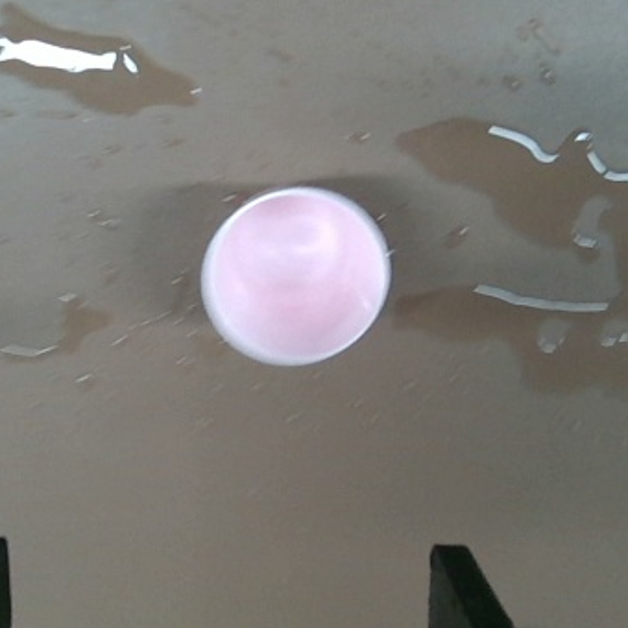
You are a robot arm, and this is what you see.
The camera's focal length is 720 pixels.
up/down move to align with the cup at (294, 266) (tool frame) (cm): up by 6.8
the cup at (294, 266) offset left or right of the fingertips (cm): right by 2.4
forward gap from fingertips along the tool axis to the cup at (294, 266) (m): 0.205
